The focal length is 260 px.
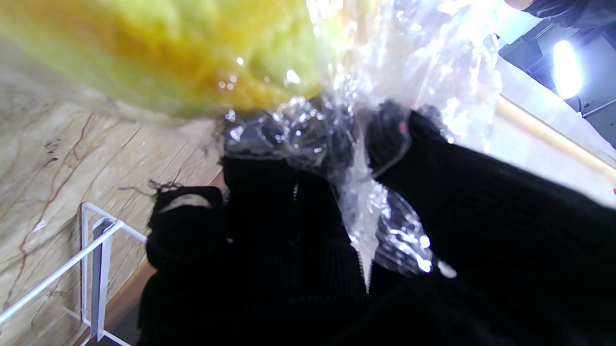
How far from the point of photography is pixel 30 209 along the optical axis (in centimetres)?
14.3

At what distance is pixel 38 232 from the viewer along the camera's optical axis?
15.8 cm

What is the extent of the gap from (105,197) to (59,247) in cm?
4.4

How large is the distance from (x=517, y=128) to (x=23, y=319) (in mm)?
1172

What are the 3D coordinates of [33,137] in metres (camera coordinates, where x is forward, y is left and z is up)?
(0.120, 0.127, 0.016)

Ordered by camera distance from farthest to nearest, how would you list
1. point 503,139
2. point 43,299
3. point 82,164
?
point 503,139
point 43,299
point 82,164

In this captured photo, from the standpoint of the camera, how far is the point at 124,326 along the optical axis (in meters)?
0.363

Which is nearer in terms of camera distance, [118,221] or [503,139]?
[118,221]

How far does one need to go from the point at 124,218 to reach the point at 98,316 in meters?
0.123

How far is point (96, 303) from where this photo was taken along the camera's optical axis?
0.256 m

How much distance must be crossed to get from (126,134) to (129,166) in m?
0.038

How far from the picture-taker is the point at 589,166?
91.6 centimetres

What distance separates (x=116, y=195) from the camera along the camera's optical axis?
0.214 meters

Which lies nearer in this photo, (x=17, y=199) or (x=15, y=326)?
(x=17, y=199)

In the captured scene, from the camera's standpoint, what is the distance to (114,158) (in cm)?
18.0

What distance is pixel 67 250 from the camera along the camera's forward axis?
0.195m

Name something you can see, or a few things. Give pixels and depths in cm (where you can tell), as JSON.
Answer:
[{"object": "white stand leg", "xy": [96, 250]}, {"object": "table", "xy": [72, 153], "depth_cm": 14.5}, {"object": "clear bag", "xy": [385, 144]}]

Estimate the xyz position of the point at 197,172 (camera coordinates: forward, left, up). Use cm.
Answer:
(36.7, 15.4, 0.0)
